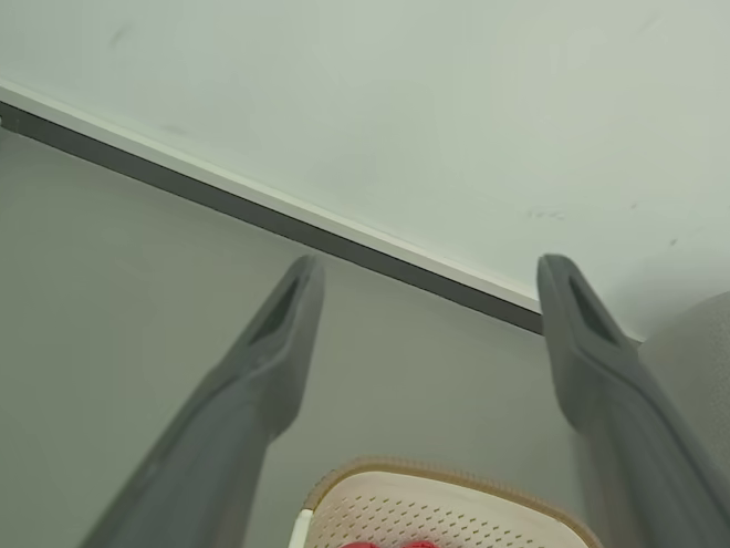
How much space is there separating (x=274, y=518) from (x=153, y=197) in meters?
0.45

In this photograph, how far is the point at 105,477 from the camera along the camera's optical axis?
50.6cm

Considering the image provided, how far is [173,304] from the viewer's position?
65.8 centimetres

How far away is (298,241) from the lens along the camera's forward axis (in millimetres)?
788

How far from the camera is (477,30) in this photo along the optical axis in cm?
56.8

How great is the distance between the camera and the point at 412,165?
2.254 ft

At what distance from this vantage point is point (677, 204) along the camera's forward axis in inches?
26.42

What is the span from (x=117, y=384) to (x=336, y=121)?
377 mm

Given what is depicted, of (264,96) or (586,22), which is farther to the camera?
(264,96)

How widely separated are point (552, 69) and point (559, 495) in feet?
1.72

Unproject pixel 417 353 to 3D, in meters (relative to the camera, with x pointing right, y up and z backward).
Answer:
(0.075, -0.111, -0.751)

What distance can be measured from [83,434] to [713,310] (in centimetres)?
69.4

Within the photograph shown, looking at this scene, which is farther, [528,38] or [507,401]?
[507,401]

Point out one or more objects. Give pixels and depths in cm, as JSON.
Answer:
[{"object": "basket", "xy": [482, 524], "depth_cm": 50.2}]

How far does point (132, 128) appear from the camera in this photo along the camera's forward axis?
0.70 meters

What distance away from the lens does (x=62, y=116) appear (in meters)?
0.69

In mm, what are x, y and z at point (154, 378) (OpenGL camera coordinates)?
(-217, -108, -589)
